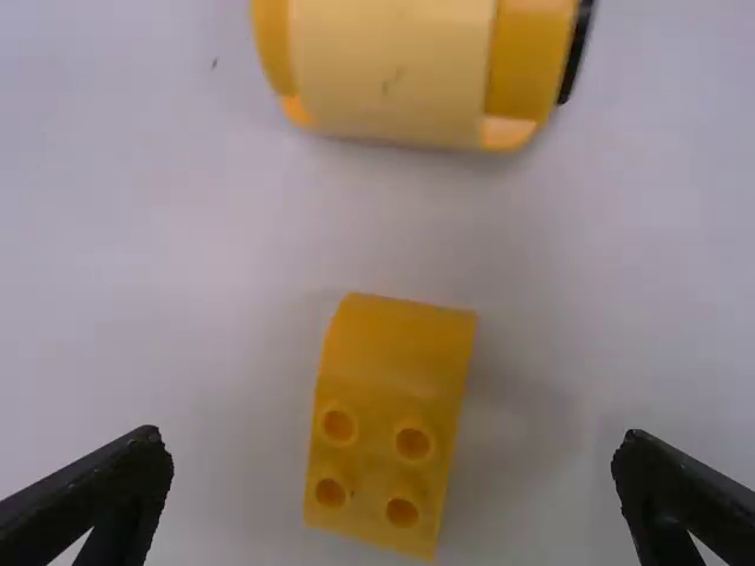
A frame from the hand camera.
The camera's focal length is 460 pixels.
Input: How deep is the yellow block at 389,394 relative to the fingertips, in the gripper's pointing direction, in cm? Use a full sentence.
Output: The approach-axis offset between the TCP and the yellow block at 389,394 is 0.5cm.
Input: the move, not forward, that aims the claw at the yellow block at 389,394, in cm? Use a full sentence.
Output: Before approaching the yellow block at 389,394, the arm must first move 0.0cm to the left and 1.1cm up.
